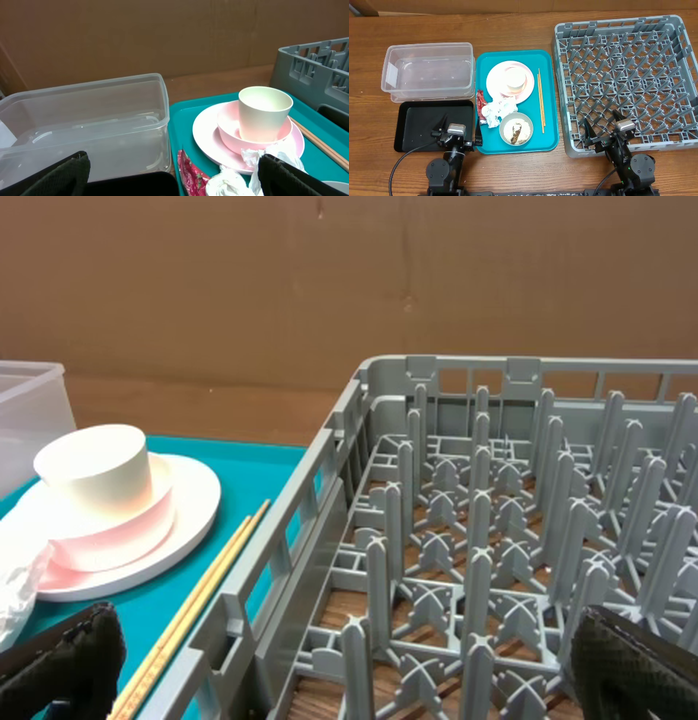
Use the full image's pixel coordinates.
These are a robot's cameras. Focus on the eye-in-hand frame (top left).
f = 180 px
[INFO] fingertip-to-white cup at x=263, y=110 distance: 0.199 metres.
